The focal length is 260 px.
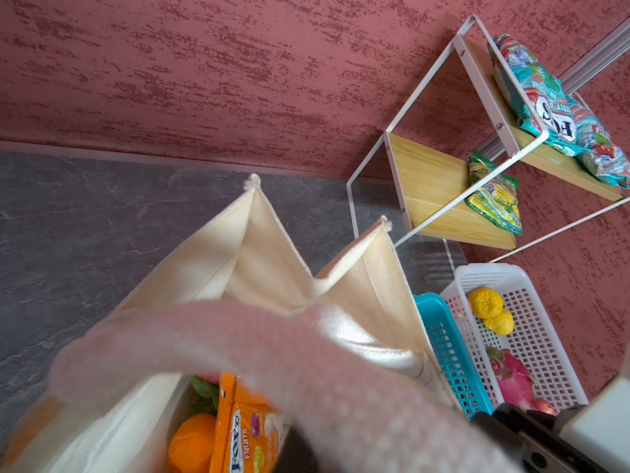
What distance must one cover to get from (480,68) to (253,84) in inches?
12.15

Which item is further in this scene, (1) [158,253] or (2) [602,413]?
(1) [158,253]

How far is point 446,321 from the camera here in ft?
1.439

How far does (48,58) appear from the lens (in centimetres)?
32.2

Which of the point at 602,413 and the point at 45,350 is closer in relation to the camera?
the point at 602,413

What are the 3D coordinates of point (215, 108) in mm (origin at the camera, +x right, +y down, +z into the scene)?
(-152, -185, 422)

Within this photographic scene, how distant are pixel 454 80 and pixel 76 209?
63.3 centimetres

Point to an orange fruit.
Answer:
(191,446)

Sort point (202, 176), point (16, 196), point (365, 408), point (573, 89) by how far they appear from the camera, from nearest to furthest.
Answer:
point (365, 408)
point (16, 196)
point (202, 176)
point (573, 89)

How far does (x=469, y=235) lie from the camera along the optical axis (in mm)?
466

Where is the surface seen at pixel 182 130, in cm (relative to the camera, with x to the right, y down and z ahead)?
(-21.3, -16.1, 44.6)

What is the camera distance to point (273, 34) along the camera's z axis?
1.116 ft

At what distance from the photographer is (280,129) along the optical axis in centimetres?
48.6

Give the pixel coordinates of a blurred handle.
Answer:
(242, 340)

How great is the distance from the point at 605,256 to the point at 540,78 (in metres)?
0.444

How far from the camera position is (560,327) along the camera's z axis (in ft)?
1.878

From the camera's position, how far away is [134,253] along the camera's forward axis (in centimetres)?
38.8

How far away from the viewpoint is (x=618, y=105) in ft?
1.585

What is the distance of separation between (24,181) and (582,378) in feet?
3.412
